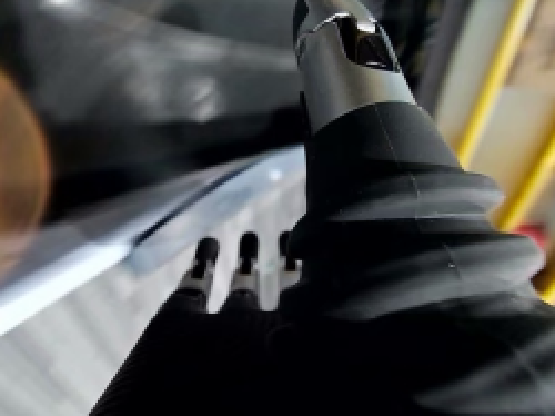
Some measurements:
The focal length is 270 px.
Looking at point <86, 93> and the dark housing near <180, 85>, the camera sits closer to point <86, 93>.
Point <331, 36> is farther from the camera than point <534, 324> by 0.035 m.
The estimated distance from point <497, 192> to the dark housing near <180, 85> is 0.130 m.
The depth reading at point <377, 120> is 0.068 m.
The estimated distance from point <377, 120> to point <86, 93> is 0.109 m.
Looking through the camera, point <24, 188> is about 0.099 m away.
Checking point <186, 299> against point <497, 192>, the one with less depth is point <497, 192>.
